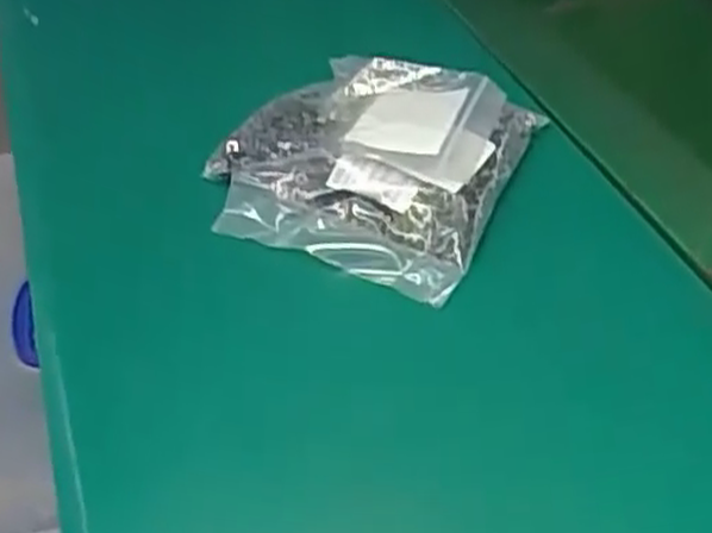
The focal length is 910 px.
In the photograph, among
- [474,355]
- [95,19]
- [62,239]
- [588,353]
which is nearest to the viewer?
[588,353]

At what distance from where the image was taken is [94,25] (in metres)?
0.846

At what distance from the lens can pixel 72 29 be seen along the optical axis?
832 millimetres

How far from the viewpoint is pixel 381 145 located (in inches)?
18.20

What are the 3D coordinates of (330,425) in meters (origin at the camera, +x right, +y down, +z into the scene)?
(-0.015, 0.091, 0.524)

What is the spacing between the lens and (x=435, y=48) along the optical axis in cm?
66.3

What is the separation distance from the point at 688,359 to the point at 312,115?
0.234m

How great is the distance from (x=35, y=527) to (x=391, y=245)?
47.1cm

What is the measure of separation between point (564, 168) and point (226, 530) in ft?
1.036

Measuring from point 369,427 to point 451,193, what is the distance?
0.472 ft

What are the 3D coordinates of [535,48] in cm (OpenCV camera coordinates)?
(15.1, -18.4, 77.3)

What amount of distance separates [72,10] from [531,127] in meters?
0.475

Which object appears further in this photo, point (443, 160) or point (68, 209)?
point (68, 209)

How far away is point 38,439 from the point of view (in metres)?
0.865

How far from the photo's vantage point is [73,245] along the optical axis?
27.59 inches

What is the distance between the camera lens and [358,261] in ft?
1.456

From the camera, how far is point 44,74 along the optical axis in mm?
824

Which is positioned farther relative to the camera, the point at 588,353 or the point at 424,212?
the point at 424,212

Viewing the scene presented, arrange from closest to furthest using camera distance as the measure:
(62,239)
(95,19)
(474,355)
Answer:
(474,355), (62,239), (95,19)

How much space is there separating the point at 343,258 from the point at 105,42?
527mm

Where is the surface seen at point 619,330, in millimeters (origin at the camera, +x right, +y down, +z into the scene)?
(114, 27, 391)

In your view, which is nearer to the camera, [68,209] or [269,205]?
[269,205]

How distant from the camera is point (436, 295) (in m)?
0.420
